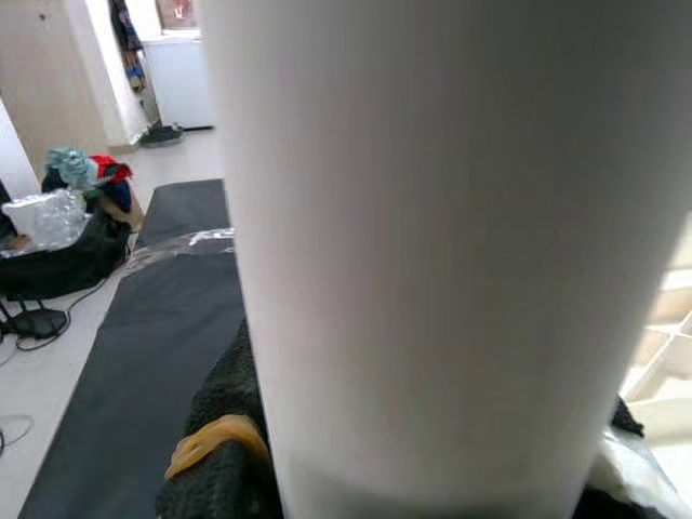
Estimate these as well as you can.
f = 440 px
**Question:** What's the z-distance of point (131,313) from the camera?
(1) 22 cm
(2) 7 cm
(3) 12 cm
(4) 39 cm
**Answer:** (4) 39 cm

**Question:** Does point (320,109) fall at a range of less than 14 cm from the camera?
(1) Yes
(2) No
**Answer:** (1) Yes

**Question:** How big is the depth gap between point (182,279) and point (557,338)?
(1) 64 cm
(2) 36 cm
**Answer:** (2) 36 cm

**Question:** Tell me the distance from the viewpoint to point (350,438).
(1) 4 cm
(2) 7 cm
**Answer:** (2) 7 cm

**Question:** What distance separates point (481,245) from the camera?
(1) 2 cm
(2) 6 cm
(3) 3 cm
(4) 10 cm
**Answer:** (2) 6 cm

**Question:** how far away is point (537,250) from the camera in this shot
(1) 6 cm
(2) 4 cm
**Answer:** (1) 6 cm

